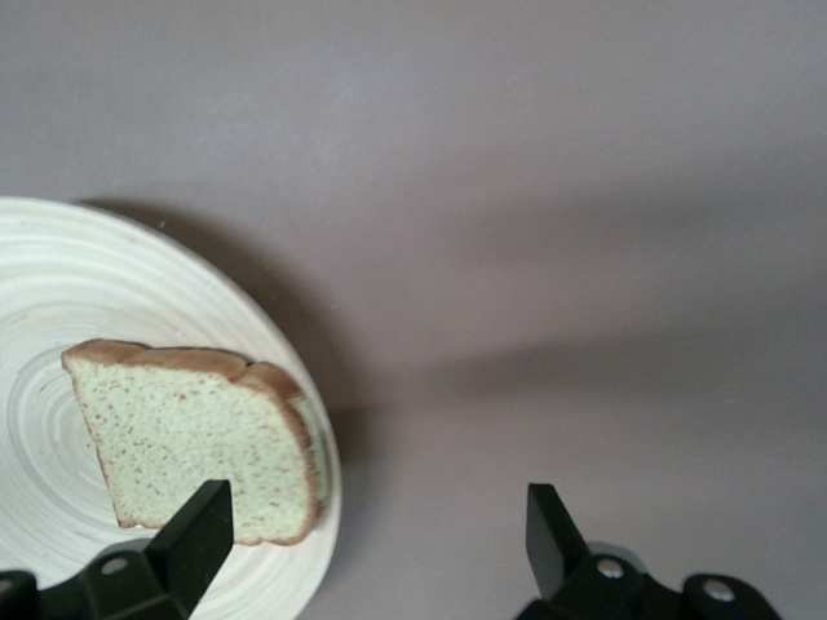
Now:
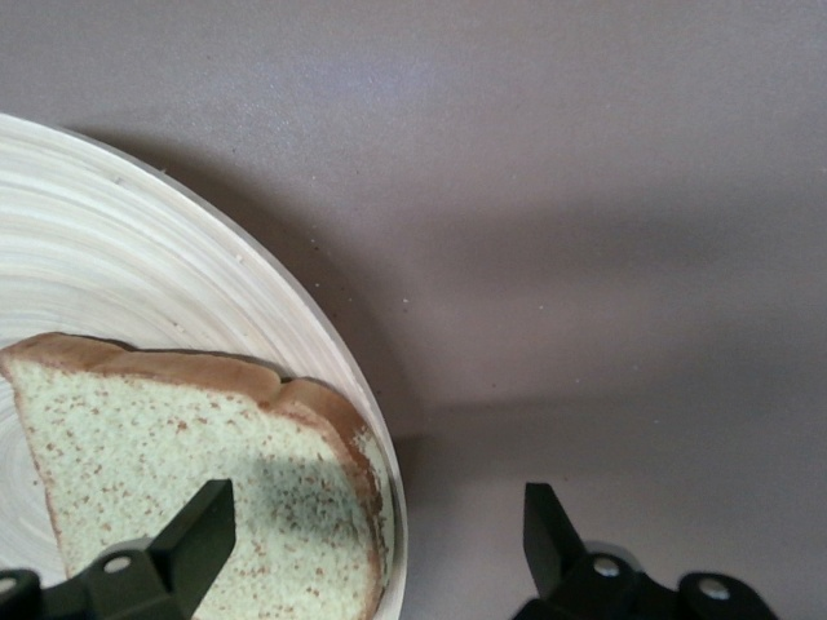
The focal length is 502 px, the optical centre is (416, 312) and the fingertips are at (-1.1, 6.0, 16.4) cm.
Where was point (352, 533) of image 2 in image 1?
[293, 461]
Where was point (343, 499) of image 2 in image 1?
[285, 438]
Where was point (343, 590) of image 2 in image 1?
[293, 502]
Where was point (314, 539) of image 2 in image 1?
[271, 467]
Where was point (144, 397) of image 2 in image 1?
[157, 379]
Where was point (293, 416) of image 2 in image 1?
[249, 386]
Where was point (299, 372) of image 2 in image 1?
[257, 358]
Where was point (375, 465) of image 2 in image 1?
[306, 416]
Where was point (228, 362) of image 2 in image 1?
[210, 353]
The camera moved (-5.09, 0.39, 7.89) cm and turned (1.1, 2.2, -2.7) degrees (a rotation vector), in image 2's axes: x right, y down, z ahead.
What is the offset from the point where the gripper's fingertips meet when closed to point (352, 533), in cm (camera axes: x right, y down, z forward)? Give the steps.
Same point in image 1: (293, 461)
Lens distortion: small
Without the rotation = (293, 461) rotated by (-1.1, -2.2, 2.7) degrees = (264, 467)
Shift in x = 264 - 352 = -88 px
Pixels from centre = 264 - 416 = -152 px
Depth = (focal length * move right - pixels from centre * move ahead) / shift = (502 * (-5.09) - (-152) * 7.89) / (-88) = (-2555.18 - (-1199.28)) / (-88) = -1355.9 / (-88) = 15.4 cm
Right of the camera = (x - centre x) * depth / focal length = (352 - 416) * 15.4 / 502 = -2.0 cm
Down from the camera = (y - centre y) * depth / focal length = (533 - 312) * 15.4 / 502 = 6.8 cm
Offset = (right, down, depth) - fingertips = (-2.0, 6.8, 15.4) - (-1.1, 6.0, 16.4) = (-0.9, 0.8, -1.0) cm
Between the fingers? yes
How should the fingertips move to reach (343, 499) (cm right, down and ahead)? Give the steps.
Same point in image 1: (285, 438)
Lens distortion: small
Without the rotation = (285, 438) rotated by (-1.1, -2.2, 2.7) degrees = (257, 443)
Shift in x = 257 - 343 = -86 px
Pixels from centre = 257 - 416 = -159 px
Depth = (focal length * move right - pixels from centre * move ahead) / shift = (502 * (-5.09) - (-159) * 7.89) / (-86) = (-2555.18 - (-1254.51)) / (-86) = -1300.67 / (-86) = 15.1 cm
Right of the camera = (x - centre x) * depth / focal length = (343 - 416) * 15.1 / 502 = -2.2 cm
Down from the camera = (y - centre y) * depth / focal length = (499 - 312) * 15.1 / 502 = 5.6 cm
Offset = (right, down, depth) - fingertips = (-2.2, 5.6, 15.1) - (-1.1, 6.0, 16.4) = (-1.1, -0.4, -1.3) cm
Between the fingers? yes
